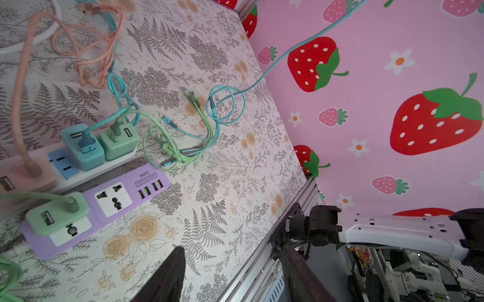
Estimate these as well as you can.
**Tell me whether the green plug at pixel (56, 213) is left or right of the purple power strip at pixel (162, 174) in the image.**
left

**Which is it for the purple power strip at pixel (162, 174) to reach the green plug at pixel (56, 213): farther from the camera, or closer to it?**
closer

